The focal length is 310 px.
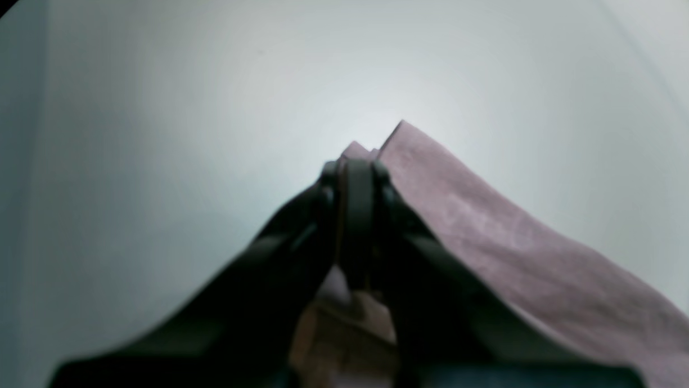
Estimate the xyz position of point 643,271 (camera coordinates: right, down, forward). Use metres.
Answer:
(0.188, 0.049, 0.187)

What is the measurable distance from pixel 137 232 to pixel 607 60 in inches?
14.01

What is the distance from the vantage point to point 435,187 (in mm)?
184

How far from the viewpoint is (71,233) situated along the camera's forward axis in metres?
0.145

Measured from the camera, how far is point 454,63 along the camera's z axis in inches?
8.69

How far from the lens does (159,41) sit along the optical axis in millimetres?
189

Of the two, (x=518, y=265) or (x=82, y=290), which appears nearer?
(x=82, y=290)

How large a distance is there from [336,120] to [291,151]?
35 millimetres

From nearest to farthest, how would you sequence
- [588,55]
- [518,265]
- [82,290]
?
1. [82,290]
2. [518,265]
3. [588,55]

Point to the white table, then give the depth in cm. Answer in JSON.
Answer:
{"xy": [178, 107], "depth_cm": 17.6}

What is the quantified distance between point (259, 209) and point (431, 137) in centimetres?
11.5

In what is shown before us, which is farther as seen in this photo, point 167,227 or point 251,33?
point 251,33

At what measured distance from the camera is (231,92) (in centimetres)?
18.5

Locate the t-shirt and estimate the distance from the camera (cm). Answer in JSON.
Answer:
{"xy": [503, 242], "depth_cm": 18.1}

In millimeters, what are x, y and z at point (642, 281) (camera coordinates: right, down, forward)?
(184, 54, 183)

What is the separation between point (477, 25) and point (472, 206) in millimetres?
149

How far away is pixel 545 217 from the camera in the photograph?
0.619ft

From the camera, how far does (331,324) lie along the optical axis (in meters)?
0.146

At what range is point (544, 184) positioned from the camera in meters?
0.197
